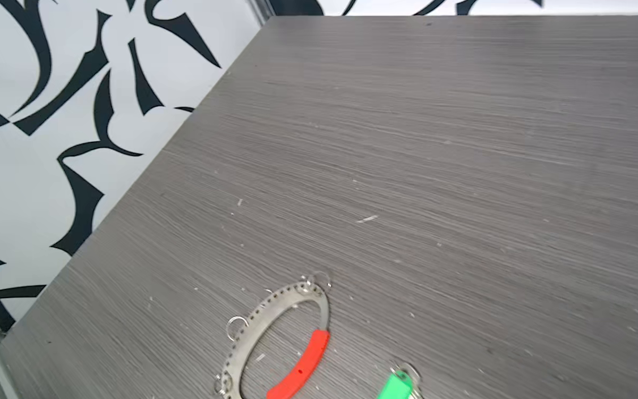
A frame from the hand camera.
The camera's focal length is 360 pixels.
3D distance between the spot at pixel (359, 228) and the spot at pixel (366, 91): 0.22 m
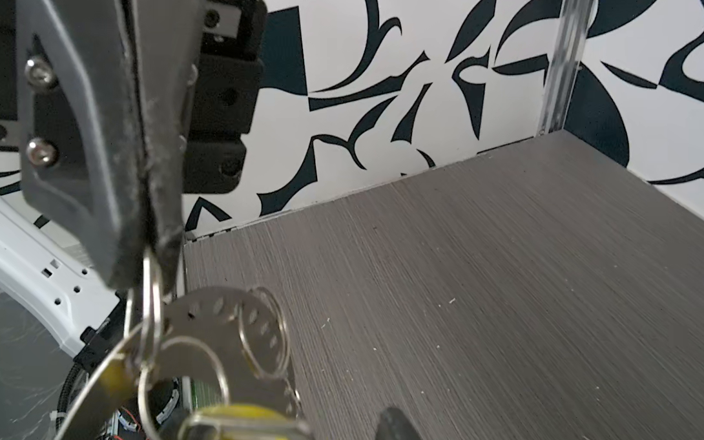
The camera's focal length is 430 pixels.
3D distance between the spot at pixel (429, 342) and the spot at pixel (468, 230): 0.20 m
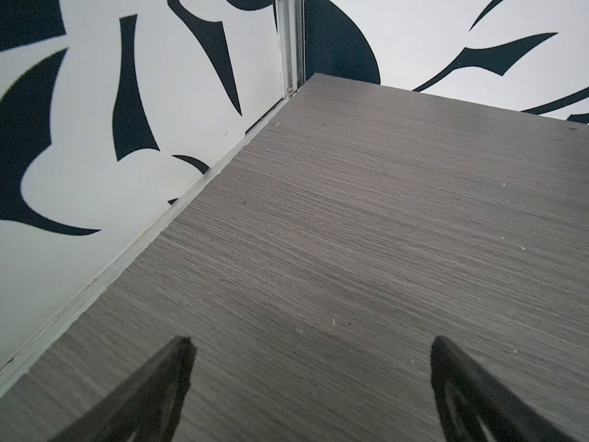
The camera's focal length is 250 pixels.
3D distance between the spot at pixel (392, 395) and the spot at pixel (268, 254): 0.12 m
